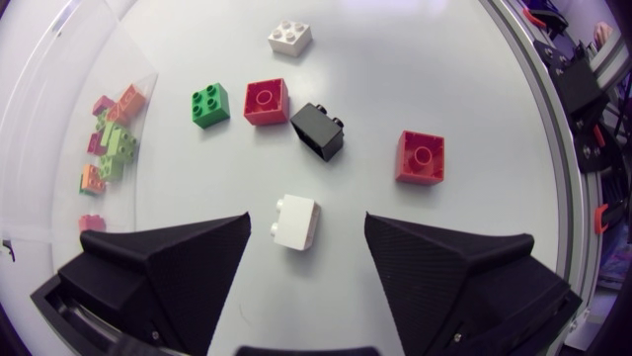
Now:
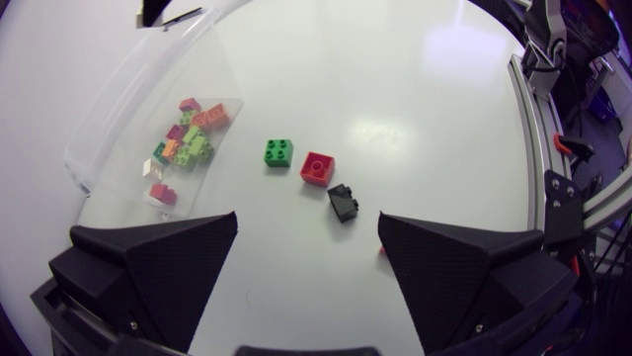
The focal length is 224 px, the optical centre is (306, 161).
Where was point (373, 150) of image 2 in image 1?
[330, 59]
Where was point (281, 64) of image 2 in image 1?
[190, 20]
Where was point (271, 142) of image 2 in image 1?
[196, 96]
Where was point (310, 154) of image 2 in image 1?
[250, 87]
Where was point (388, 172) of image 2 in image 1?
[360, 77]
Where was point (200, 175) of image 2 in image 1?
[132, 178]
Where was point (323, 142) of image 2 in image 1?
[262, 72]
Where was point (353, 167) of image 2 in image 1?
[312, 86]
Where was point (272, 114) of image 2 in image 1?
[191, 69]
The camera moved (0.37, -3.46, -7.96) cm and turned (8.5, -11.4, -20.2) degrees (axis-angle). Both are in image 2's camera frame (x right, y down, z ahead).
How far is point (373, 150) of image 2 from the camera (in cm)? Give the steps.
Match in image 1: (330, 59)
Lens distortion: too large to triangulate
Depth: about 27.9 cm
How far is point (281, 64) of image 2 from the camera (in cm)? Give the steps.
Match in image 1: (190, 20)
Lens distortion: too large to triangulate
Depth: about 41.1 cm
